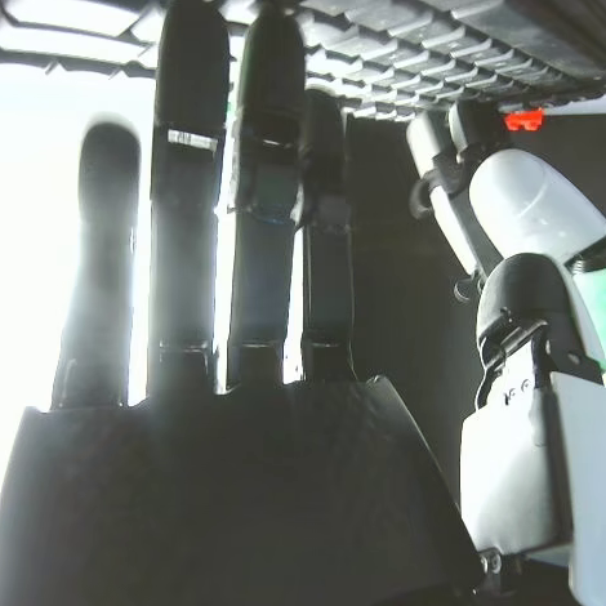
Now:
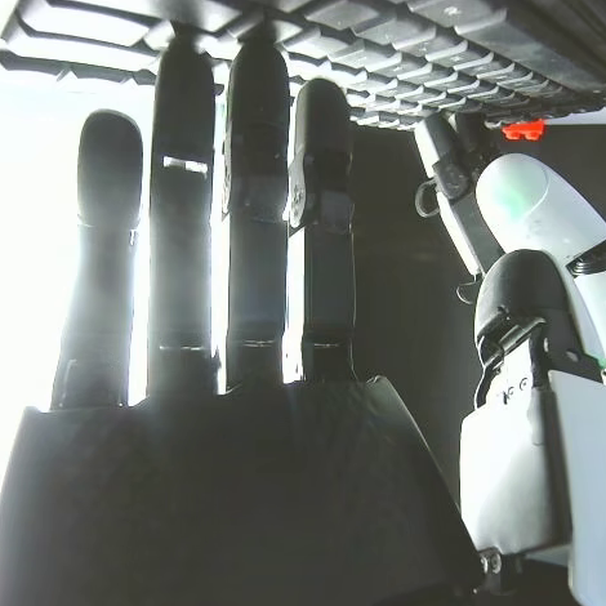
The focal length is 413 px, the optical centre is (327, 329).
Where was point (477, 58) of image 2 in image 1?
[475, 44]
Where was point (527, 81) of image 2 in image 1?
[527, 68]
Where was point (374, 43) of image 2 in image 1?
[369, 29]
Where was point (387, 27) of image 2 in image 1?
[382, 12]
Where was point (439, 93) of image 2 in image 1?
[436, 82]
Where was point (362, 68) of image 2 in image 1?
[358, 57]
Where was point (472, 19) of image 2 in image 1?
[469, 3]
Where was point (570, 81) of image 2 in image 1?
[570, 68]
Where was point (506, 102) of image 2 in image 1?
[504, 91]
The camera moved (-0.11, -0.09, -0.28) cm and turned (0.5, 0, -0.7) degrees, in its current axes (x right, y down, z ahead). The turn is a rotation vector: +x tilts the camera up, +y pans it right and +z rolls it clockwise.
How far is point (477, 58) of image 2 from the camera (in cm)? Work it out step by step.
Match in image 1: (475, 44)
Lens distortion: too large to triangulate
Depth ≈ 13.9 cm
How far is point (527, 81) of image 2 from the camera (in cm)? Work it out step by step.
Match in image 1: (527, 68)
Lens distortion: too large to triangulate
Depth ≈ 16.9 cm
